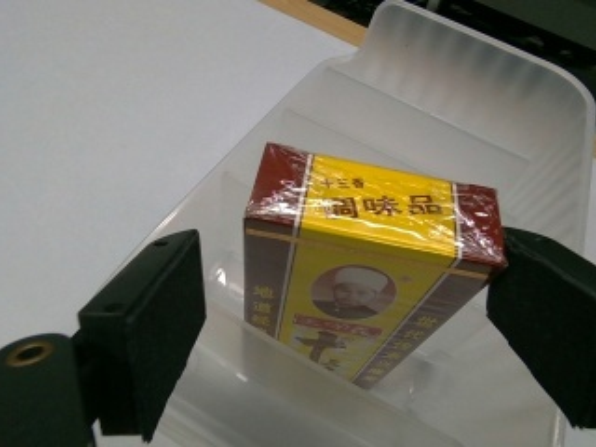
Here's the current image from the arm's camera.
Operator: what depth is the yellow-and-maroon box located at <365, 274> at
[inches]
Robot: 4.2 inches
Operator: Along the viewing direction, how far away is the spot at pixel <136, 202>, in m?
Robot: 0.239 meters
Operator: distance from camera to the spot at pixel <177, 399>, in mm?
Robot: 180 millimeters
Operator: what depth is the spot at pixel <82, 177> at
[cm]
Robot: 24.2 centimeters
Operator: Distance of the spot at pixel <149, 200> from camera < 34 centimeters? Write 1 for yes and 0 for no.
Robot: 1
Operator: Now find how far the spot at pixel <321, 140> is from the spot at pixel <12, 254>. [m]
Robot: 0.168 meters
